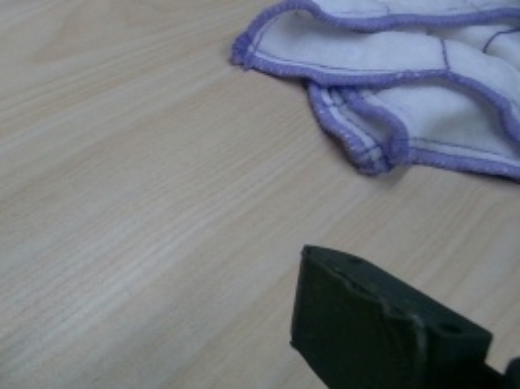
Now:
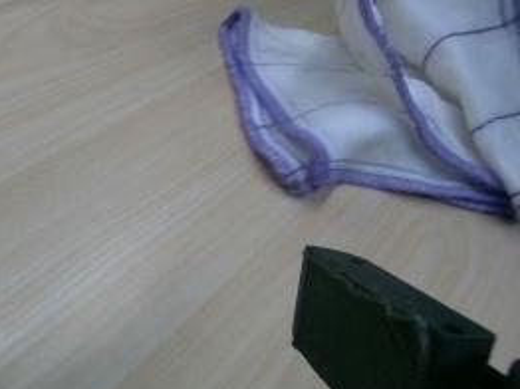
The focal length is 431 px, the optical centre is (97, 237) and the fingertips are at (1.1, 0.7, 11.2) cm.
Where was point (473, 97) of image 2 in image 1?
out of view
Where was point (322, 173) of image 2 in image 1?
[400, 151]
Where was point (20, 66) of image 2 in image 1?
[85, 42]
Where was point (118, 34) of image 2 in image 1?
[180, 11]
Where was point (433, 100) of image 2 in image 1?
[516, 82]
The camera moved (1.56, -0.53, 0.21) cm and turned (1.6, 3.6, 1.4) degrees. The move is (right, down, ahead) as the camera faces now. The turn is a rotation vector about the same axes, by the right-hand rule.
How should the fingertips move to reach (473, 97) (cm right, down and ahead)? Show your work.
In image 1: out of view, so can't triangulate
Depth ≈ 20.6 cm
Right of the camera ≈ 18.2 cm
Down from the camera ≈ -6.8 cm
From the fingertips = (right, down, depth) - fingertips = (18.2, -6.8, 20.6) - (1.1, 0.7, 11.2) = (17.1, -7.5, 9.4) cm
Between the fingers? no
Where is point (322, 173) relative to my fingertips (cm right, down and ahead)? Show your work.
In image 1: (400, 151)
Lens distortion: small
Without the rotation = (400, 151) rotated by (-1.6, -3.6, -1.4) degrees = (358, 160)
Shift in x = 358 - 322 = 36 px
Pixels from centre = 358 - 97 = 261 px
Depth = (focal length × move right - pixels from centre × move ahead) / shift = (431 × 1.56 - 261 × 0.21) / 36 = (672.36 - 54.81) / 36 = 617.55 / 36 = 17.2 cm
Right of the camera = (x - centre x) × depth / focal length = (322 - 97) × 17.2 / 431 = 9.0 cm
Down from the camera = (y - centre y) × depth / focal length = (173 - 237) × 17.2 / 431 = -2.6 cm
From the fingertips = (right, down, depth) - fingertips = (9.0, -2.6, 17.2) - (1.1, 0.7, 11.2) = (7.9, -3.3, 6.0) cm
Between the fingers? no
